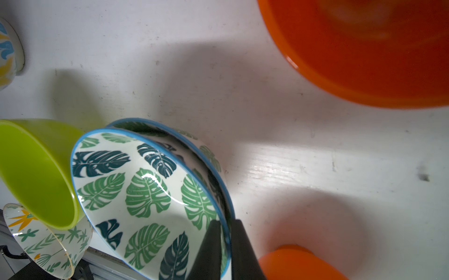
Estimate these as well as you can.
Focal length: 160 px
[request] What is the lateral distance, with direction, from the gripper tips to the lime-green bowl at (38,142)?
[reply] left: 15.2 cm
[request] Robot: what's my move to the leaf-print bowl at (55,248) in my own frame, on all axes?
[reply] left: 25.8 cm, down: 15.8 cm, forward: 7.9 cm
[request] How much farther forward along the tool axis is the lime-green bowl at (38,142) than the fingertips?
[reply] about 4.9 cm
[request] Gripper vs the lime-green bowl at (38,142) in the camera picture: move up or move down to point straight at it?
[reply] up
